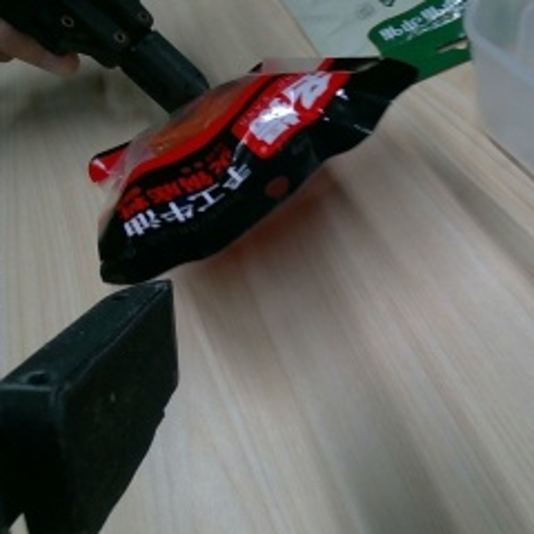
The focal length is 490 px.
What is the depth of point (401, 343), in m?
0.166
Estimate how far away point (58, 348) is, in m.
0.066
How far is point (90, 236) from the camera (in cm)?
22.9
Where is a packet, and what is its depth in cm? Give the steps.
Pixel: (212, 167)
Opposite edges: (101, 235), (402, 63)
Size in the image = √((402 - 101)² + (235 - 63)²) = 347 px
True size ≈ 11.2 cm
Depth = focal length × true size / size in the image = 490 × 11.2 / 347 = 15.8 cm
